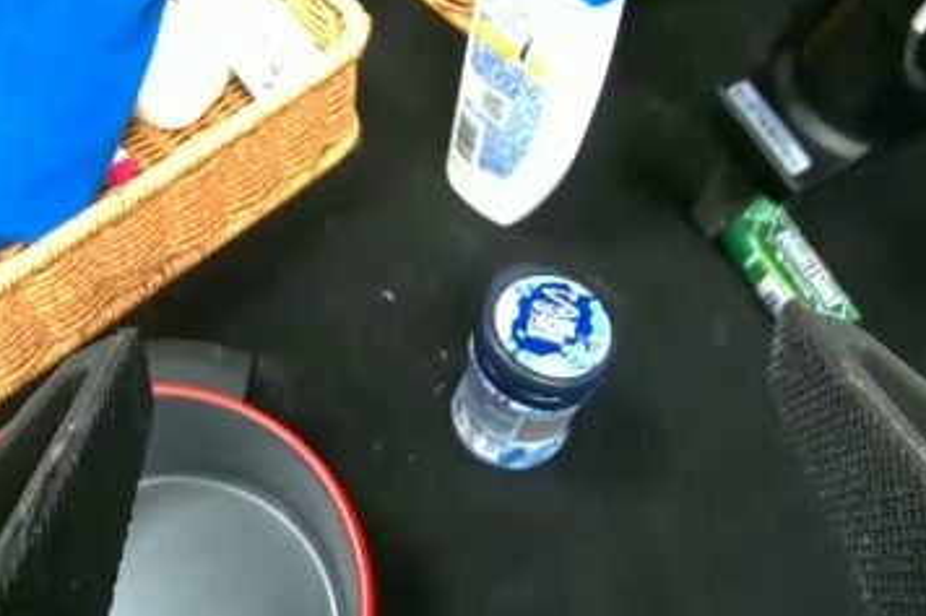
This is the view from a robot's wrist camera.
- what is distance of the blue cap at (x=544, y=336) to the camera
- 0.28 m
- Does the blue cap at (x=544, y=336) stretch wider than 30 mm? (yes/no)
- yes
